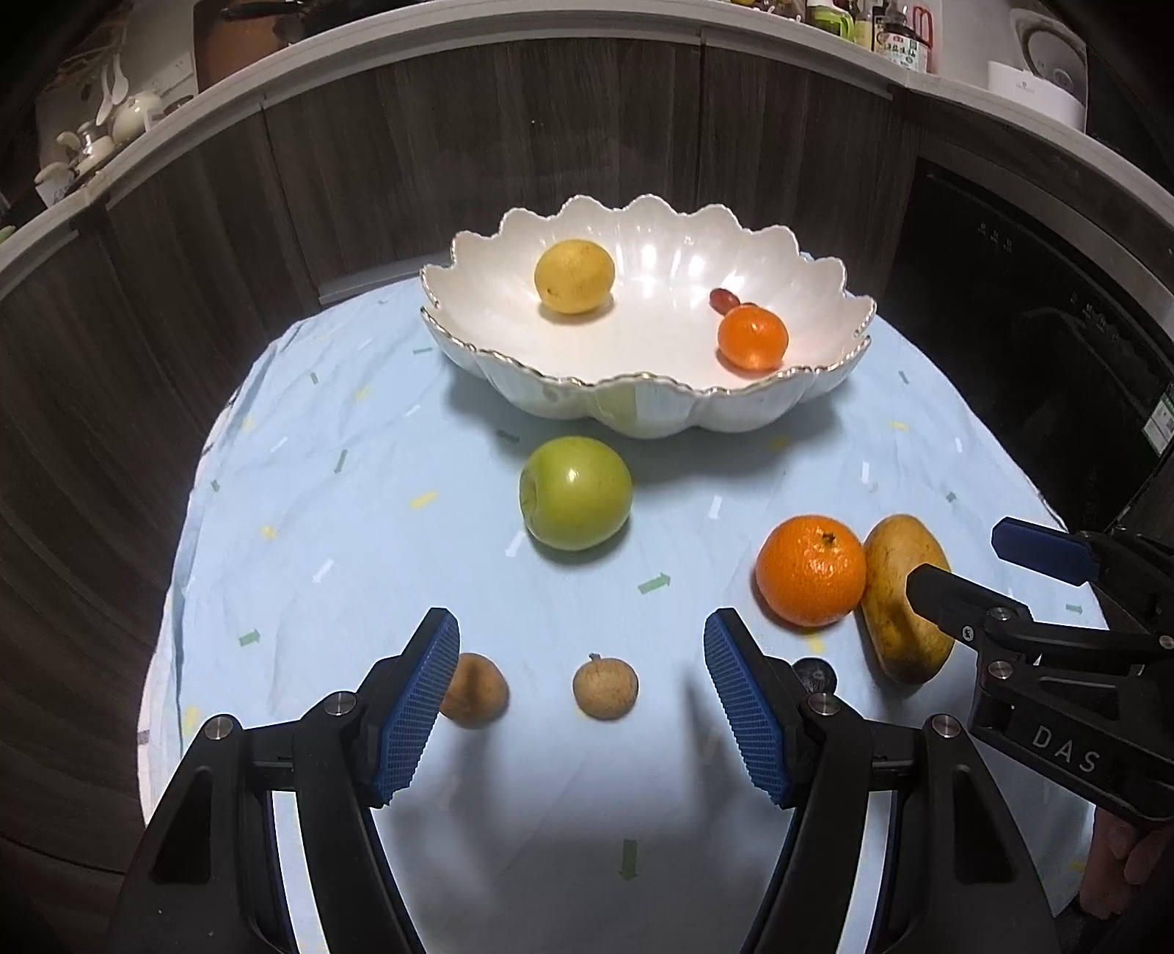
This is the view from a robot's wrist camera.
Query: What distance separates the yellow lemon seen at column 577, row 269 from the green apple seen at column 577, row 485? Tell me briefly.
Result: roughly 17.8 cm
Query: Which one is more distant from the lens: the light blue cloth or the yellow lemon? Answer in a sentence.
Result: I'd go with the yellow lemon.
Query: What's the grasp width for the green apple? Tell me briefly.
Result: Approximately 4.5 cm.
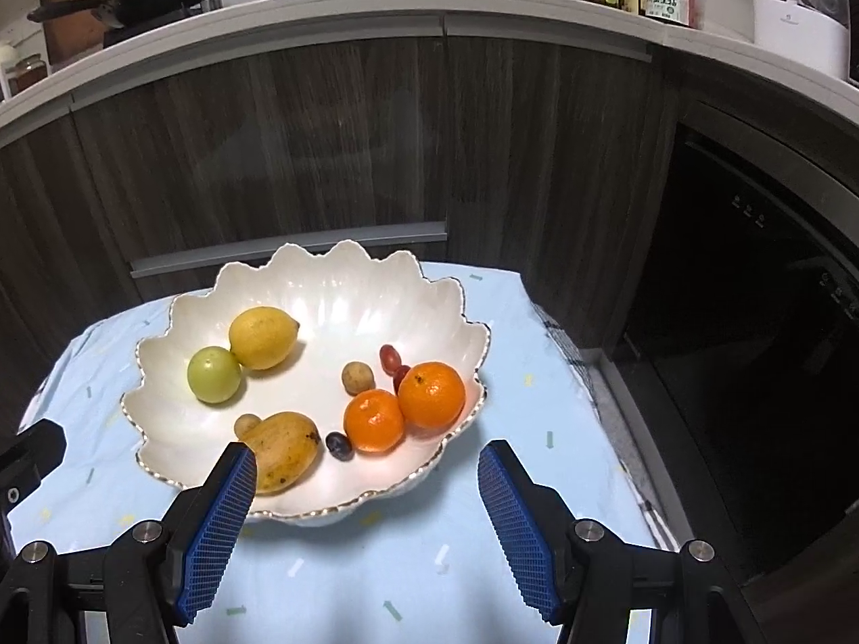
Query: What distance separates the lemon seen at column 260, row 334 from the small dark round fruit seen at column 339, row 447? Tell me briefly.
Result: roughly 11.7 cm
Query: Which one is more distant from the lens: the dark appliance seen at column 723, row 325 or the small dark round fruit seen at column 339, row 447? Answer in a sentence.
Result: I'd go with the dark appliance.
